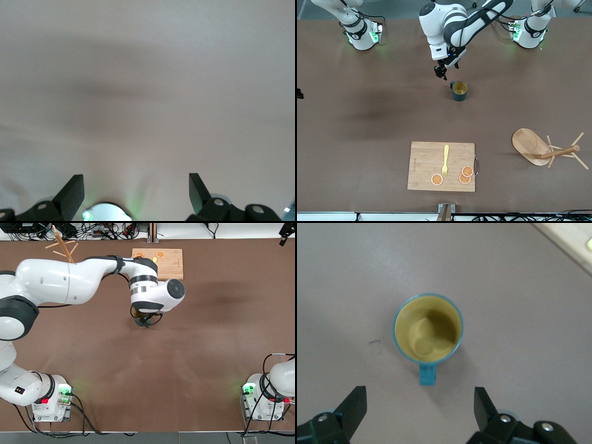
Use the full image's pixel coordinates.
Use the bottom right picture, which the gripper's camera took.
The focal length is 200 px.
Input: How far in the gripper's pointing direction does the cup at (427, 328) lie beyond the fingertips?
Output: The cup at (427, 328): 0.148 m.
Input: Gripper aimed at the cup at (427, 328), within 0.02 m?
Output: No
